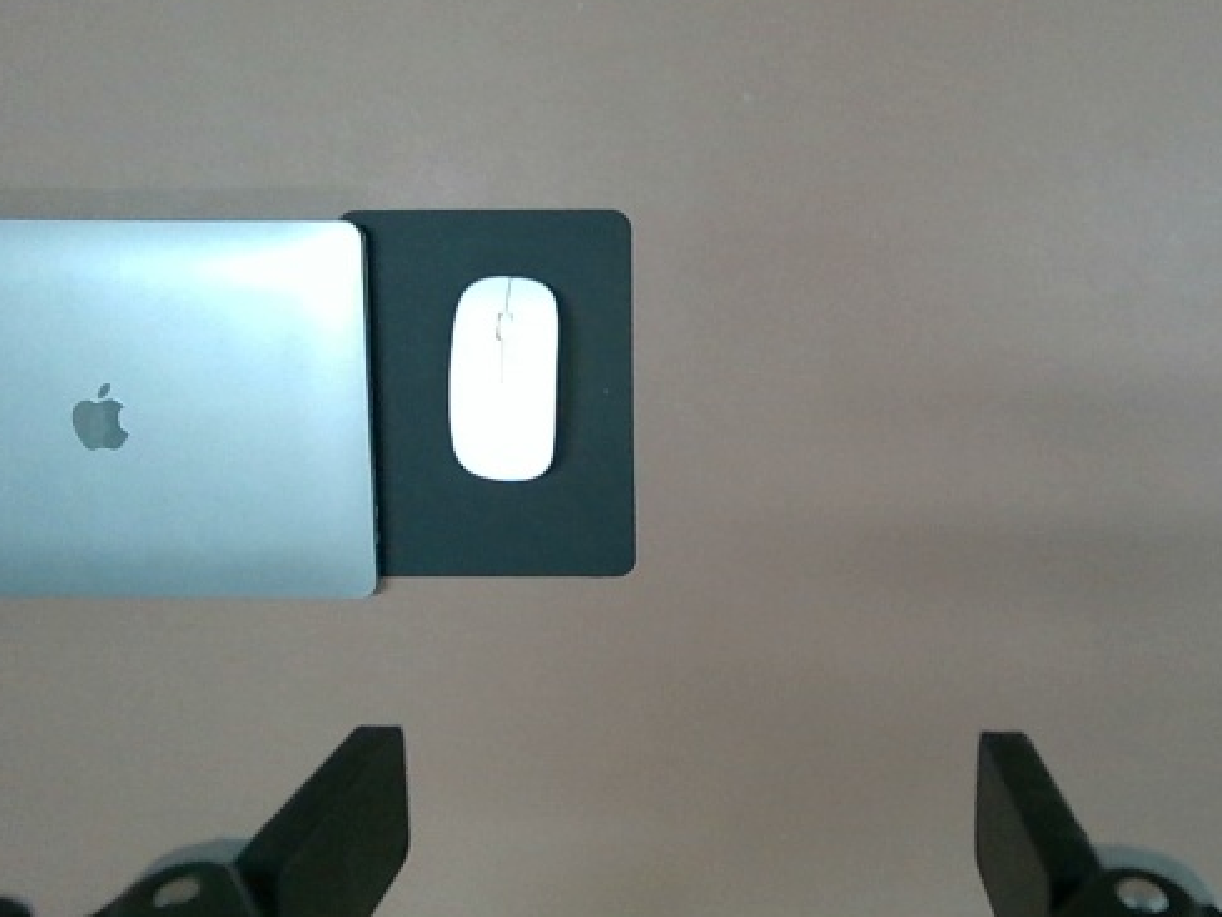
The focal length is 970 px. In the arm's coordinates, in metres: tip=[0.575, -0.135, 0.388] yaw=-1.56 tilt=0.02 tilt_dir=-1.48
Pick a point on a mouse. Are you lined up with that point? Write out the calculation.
Mouse: pixel (507, 316)
Spot straight below the gripper: (721, 464)
Gap right in the picture: about -0.116 m
Gap up in the picture: about 0.086 m
Picture right, in the arm's axes = (cos(yaw), sin(yaw)) = (cos(-1.56), sin(-1.56)) = (0.011, -1.000)
Picture up, in the arm's axes = (-sin(yaw), cos(yaw)) = (1.000, 0.011)
Move = gap right * picture right + gap up * picture up = -0.116 * (0.011, -1.000) + 0.086 * (1.000, 0.011) = (0.085, 0.117) m
New position = tip + move = (0.575, -0.135) + (0.085, 0.117) = (0.660, -0.018) m
Length of the move = sqrt(0.085^2 + 0.117^2) = 0.145 m
Lined up (within 0.02 m)? 0.145 >= 0.02, so no
